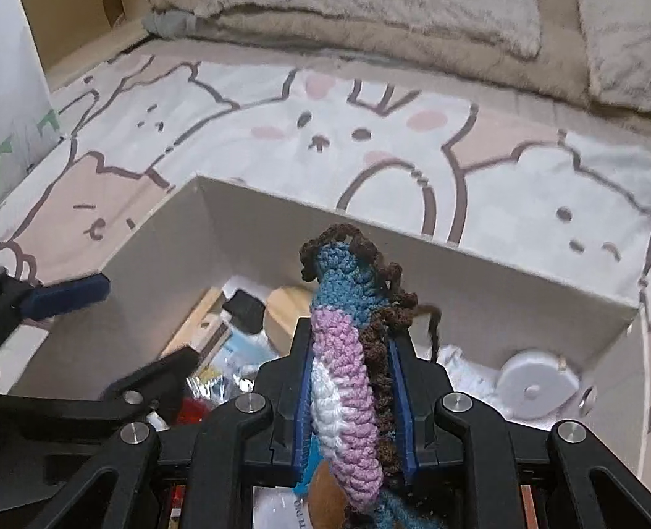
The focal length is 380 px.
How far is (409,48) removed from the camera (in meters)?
0.55

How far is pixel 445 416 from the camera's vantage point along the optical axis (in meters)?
0.07

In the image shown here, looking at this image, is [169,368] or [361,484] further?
[169,368]

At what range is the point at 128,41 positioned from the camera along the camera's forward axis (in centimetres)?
69.8

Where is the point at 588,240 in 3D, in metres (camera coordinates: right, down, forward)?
(0.269, -0.020, 0.323)

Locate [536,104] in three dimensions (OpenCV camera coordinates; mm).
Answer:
(327, -245, 489)

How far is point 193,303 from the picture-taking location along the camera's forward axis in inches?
11.78

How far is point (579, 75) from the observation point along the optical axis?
461mm

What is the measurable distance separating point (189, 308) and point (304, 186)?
0.18 meters

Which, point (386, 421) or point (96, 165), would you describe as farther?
point (96, 165)

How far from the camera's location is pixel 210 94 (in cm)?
53.0

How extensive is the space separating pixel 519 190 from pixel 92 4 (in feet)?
3.72

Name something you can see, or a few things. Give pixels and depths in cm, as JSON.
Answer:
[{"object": "white box", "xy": [411, 266], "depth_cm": 22.0}]

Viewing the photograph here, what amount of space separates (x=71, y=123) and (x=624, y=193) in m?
0.83

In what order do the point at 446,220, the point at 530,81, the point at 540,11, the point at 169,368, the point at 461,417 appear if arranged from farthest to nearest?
the point at 540,11, the point at 530,81, the point at 446,220, the point at 169,368, the point at 461,417

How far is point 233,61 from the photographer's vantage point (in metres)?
0.60

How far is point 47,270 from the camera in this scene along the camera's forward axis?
0.35m

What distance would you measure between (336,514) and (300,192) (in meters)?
0.31
